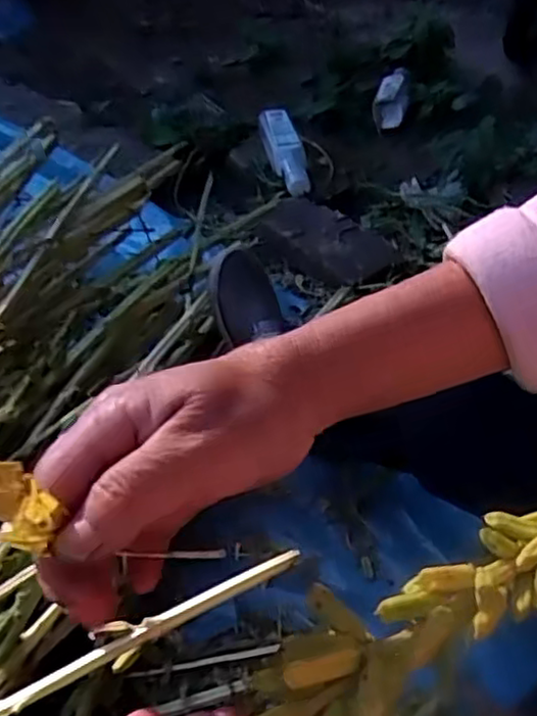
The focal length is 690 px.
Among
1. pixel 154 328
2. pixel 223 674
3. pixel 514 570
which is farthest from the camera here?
pixel 154 328

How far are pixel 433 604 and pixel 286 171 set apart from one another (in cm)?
106.2

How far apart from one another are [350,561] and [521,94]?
3.881 feet

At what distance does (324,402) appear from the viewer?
243 millimetres

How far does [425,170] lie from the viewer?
1272 mm

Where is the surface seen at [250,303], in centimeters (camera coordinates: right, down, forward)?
(-1.3, -6.0, 83.1)

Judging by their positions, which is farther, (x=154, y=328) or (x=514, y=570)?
(x=154, y=328)

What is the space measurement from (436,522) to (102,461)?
1.880 ft

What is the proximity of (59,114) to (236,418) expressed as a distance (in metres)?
1.294

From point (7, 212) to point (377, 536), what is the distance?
1.848 feet

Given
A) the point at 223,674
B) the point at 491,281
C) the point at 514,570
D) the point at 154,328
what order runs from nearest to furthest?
the point at 491,281
the point at 514,570
the point at 223,674
the point at 154,328

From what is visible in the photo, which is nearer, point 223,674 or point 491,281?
point 491,281

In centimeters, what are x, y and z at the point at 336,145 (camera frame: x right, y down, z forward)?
(14.8, -41.8, 141.1)

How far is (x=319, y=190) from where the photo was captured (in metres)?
1.215

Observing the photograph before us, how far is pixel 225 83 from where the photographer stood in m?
1.574

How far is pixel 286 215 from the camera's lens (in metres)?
1.116

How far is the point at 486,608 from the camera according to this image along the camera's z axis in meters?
0.273

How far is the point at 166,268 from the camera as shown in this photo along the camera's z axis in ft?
2.859

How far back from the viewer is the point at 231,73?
159.9 centimetres

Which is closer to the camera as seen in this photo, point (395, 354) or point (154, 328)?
point (395, 354)

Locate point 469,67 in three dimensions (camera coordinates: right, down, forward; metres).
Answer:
(0.458, -0.643, 1.537)

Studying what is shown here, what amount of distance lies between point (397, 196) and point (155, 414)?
1.107 meters

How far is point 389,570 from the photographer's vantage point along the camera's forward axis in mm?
725
